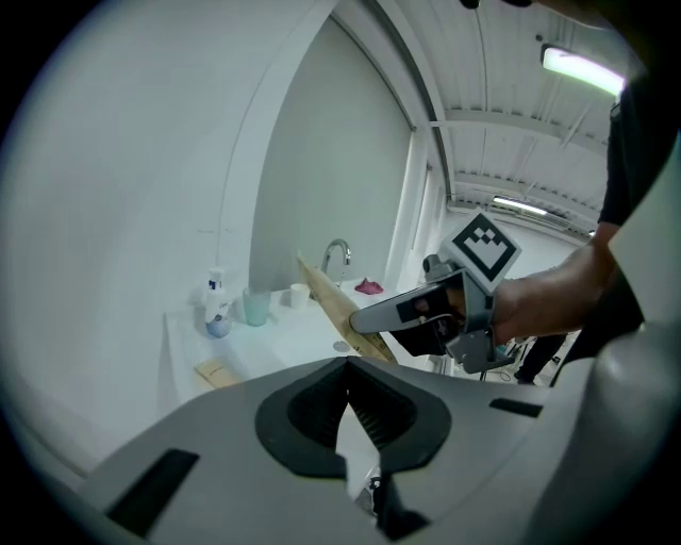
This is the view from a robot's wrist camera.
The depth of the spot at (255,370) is 0.272 metres.
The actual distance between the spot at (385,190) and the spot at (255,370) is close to 1.538 metres.
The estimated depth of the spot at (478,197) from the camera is 3.096 metres.
